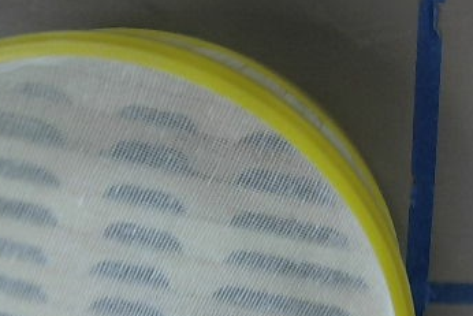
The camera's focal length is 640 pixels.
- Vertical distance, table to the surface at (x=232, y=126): 30 millimetres
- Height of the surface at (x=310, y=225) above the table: 28 millimetres
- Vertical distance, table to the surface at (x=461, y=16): 0 millimetres
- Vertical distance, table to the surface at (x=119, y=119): 28 millimetres
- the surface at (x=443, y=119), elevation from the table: 0 millimetres
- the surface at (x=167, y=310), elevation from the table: 24 millimetres
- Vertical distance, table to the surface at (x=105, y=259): 24 millimetres
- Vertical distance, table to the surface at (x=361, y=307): 31 millimetres
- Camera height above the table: 260 millimetres
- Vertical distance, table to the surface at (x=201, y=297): 25 millimetres
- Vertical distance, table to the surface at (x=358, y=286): 31 millimetres
